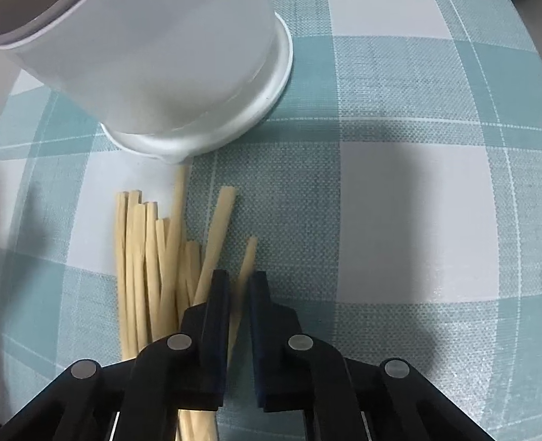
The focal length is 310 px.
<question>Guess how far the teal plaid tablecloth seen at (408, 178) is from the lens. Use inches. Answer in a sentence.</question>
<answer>Along the camera's viewing axis, the teal plaid tablecloth seen at (408, 178) is 5.2 inches out.</answer>
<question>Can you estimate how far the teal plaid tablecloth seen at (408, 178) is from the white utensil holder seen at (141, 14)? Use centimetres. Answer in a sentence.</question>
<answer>The 3D distance between the white utensil holder seen at (141, 14) and the teal plaid tablecloth seen at (408, 178) comes to 12.3 centimetres.</answer>
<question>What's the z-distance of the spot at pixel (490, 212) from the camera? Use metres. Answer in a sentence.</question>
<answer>Relative to the camera, the spot at pixel (490, 212) sits at a depth of 0.120 metres.</answer>
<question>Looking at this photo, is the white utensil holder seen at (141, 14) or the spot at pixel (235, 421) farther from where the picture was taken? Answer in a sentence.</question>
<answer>Comparing how far the white utensil holder seen at (141, 14) and the spot at pixel (235, 421) are from the camera, the farther is the spot at pixel (235, 421).</answer>
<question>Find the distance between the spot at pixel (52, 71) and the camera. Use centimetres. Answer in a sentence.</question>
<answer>Looking through the camera, the spot at pixel (52, 71) is about 7.8 centimetres away.</answer>
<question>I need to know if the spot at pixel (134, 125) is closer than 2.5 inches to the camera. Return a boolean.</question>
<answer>False</answer>
